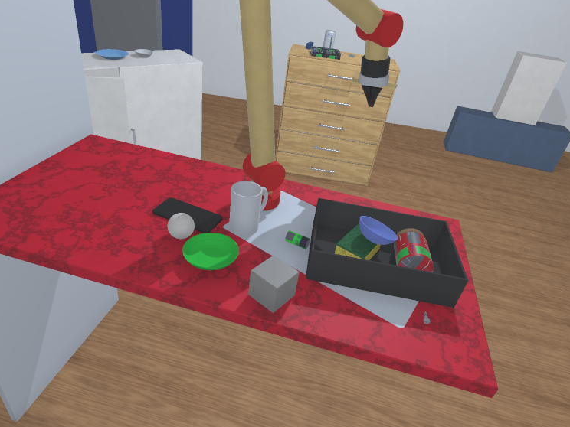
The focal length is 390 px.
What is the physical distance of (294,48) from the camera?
7.991ft

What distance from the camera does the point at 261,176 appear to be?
0.920 m

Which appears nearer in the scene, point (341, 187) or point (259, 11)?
point (259, 11)

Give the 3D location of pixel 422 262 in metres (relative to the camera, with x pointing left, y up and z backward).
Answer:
(-0.276, -0.097, -0.794)

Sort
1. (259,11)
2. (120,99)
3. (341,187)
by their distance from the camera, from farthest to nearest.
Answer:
(341,187), (120,99), (259,11)

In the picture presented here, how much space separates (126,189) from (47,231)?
0.217 m

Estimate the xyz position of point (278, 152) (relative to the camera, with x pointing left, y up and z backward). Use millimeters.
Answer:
(45, 414, -2664)

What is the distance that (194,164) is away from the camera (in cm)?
113.8

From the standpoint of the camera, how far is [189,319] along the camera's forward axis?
5.276 feet

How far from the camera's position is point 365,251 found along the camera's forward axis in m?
0.837

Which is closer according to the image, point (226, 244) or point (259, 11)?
point (259, 11)

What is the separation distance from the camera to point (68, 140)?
112.3cm

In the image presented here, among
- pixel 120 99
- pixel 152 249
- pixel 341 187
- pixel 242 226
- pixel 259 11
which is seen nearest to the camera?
pixel 259 11

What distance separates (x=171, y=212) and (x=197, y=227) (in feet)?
0.273

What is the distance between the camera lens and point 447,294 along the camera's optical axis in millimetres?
775

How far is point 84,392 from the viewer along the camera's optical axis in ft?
4.290

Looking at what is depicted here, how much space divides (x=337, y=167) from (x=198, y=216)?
1.874 meters

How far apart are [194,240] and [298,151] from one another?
1896 millimetres

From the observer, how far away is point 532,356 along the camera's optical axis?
1685 millimetres

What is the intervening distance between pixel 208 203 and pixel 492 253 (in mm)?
1899

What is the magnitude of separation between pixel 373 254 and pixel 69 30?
970 mm

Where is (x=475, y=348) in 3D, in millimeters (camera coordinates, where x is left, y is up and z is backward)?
(-341, -242, -713)
